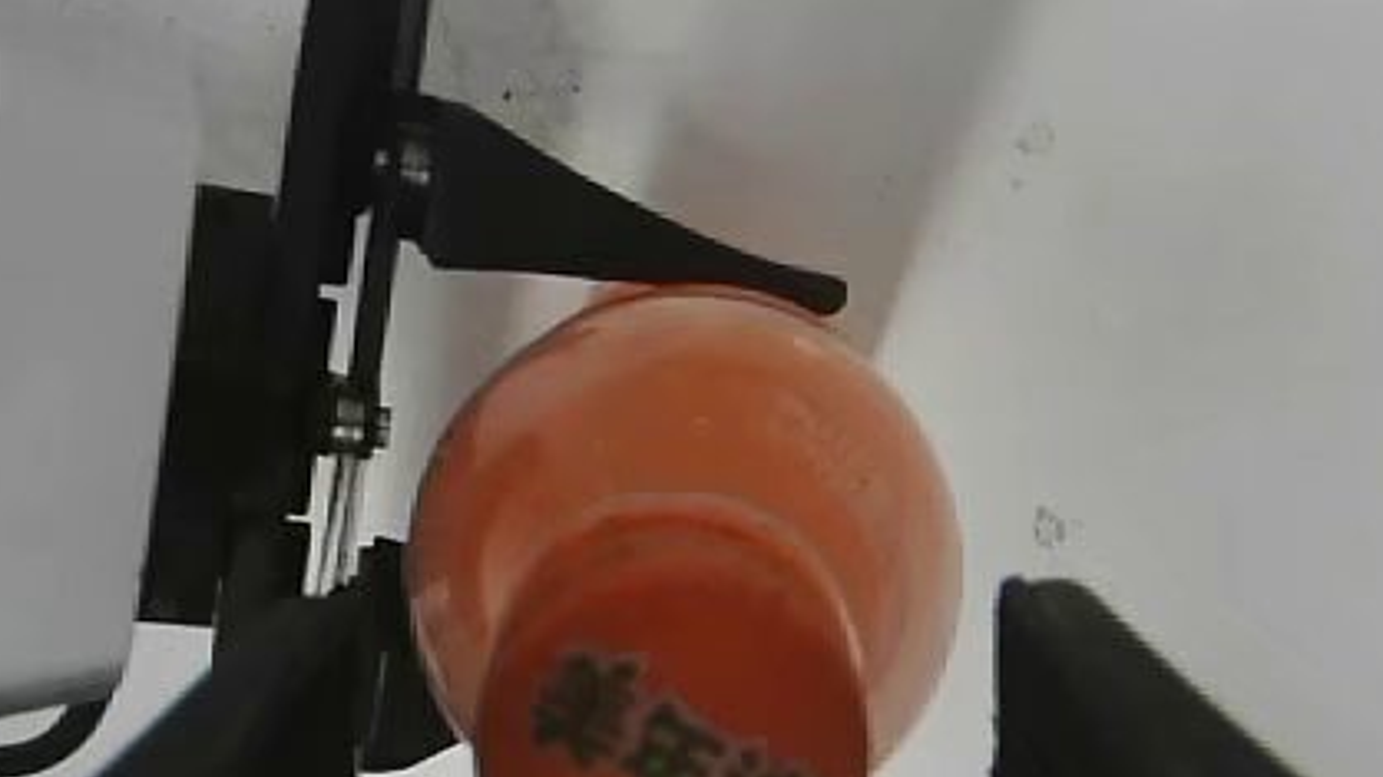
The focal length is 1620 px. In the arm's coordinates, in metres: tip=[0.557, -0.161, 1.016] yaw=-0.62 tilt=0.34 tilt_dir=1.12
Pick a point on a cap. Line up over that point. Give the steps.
Cap: at (673, 755)
Going straight down, the gripper lands at: (680, 720)
Error right in the image ≈ 0.000 m
Error up in the image ≈ 0.002 m
Image right, in the arm's axes = (cos(yaw), sin(yaw)) = (cos(-0.62), sin(-0.62)) = (0.814, -0.581)
Image up, in the arm's axes = (-sin(yaw), cos(yaw)) = (0.581, 0.814)
Move = error right · image right + error up · image up = 0.000 · (0.814, -0.581) + 0.002 · (0.581, 0.814) = (0.001, 0.002) m
New position = tip + move = (0.557, -0.161) + (0.001, 0.002) = (0.558, -0.159) m
Distance to move = √(0.001² + 0.002²) = 0.002 m
Already lined up (within 0.02 m)? 0.002 < 0.02, so yes
